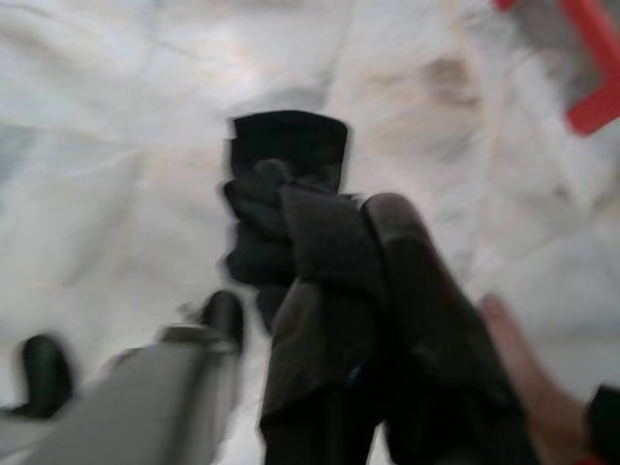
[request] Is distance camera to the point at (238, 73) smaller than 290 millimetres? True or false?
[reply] False
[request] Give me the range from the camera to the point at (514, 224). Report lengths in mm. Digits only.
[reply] 763
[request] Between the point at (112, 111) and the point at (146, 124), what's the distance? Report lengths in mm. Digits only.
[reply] 59
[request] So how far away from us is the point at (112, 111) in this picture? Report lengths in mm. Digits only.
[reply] 659
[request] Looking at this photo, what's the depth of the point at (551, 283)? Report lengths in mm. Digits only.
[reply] 784
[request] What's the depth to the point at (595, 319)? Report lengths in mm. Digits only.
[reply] 810
